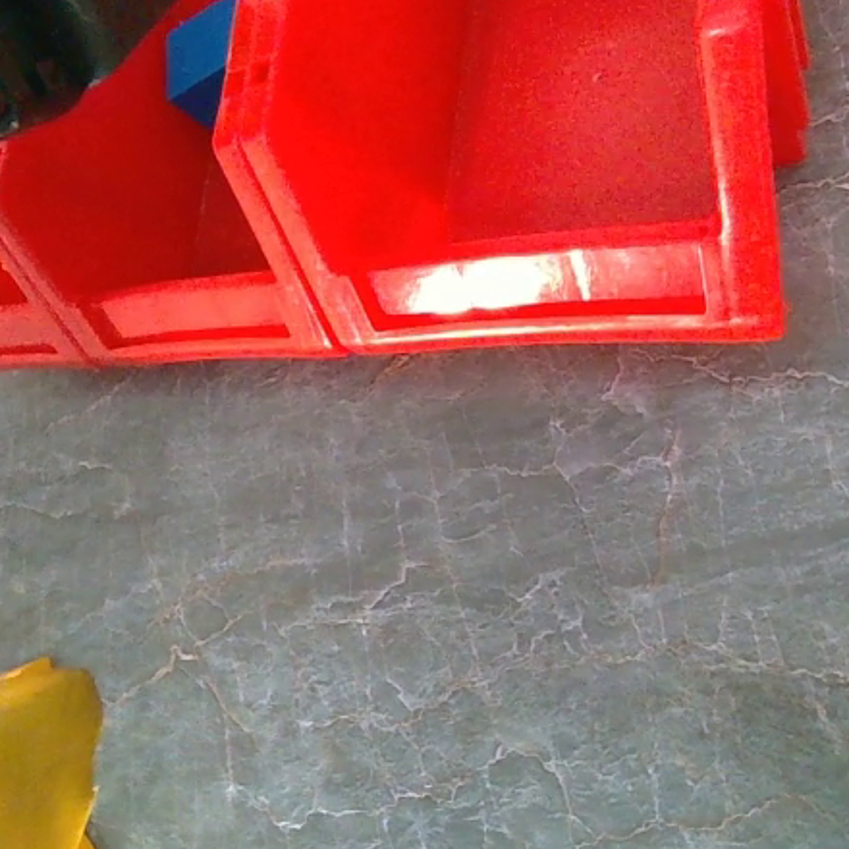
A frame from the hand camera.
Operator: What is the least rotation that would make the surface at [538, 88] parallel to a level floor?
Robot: ~1 degree.
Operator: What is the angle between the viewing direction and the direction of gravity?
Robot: ~36 degrees.
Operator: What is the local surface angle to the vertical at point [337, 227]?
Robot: ~3 degrees.
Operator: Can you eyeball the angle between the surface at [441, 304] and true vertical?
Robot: ~42 degrees.
